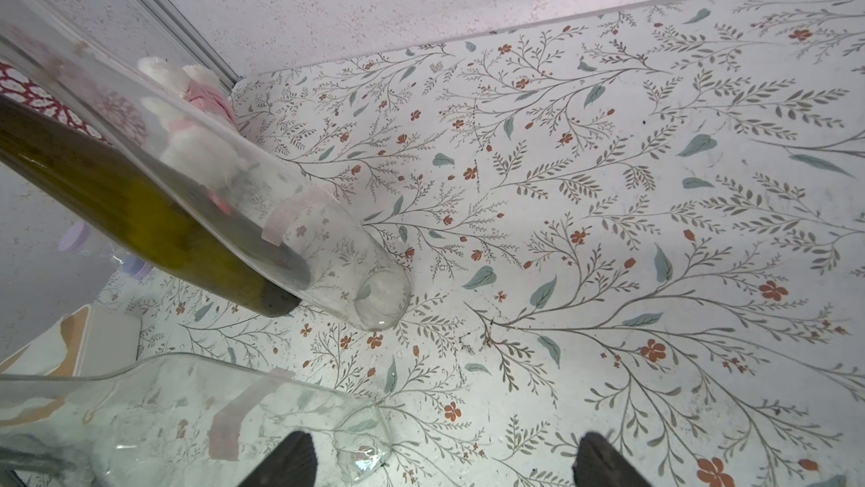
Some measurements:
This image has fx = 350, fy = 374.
Operator: In this image, how far are the gripper's fingertips from the bottle at (68, 164)? Don't use digits.
Robot: three hundred twenty-two millimetres
